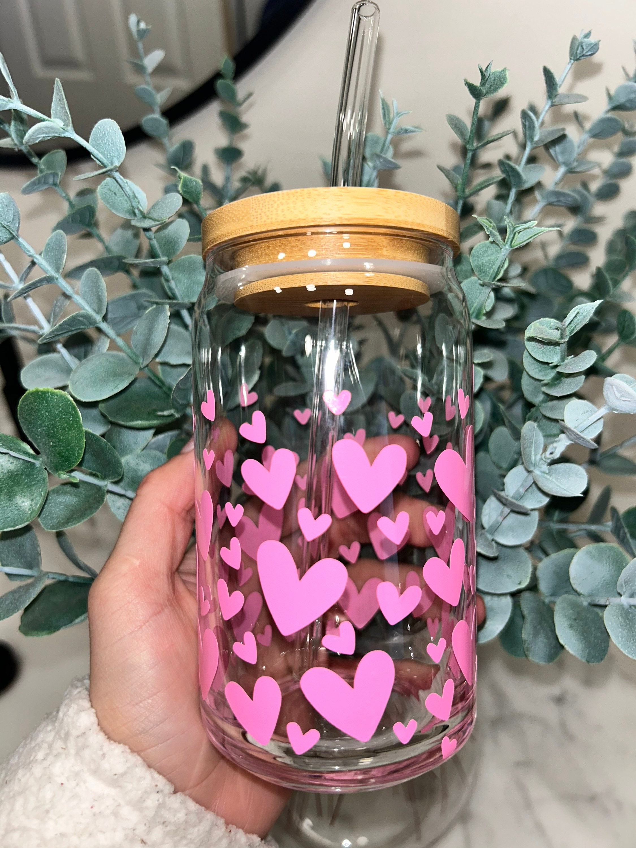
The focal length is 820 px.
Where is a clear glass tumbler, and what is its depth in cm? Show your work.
Location: (333, 488)
Edge pixels: (333, 187), (342, 789)
Span in the image = sqrt((342 - 333)^2 + (789 - 187)^2) = 602 px
Real span ≈ 16.3 cm
Distance from the camera = focal length * real span / span in the image = 820 * 16.3 / 602 = 22.2 cm
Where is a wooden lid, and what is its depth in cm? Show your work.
Location: (331, 214)
Edge pixels: (203, 220), (455, 212)
Span in the image = sqrt((455 - 203)^2 + (220 - 212)^2) = 252 px
Real span ≈ 6.1 cm
Distance from the camera = focal length * real span / span in the image = 820 * 6.1 / 252 = 19.8 cm
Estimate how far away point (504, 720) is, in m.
0.329
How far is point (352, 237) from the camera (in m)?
0.203
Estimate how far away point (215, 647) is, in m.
0.225
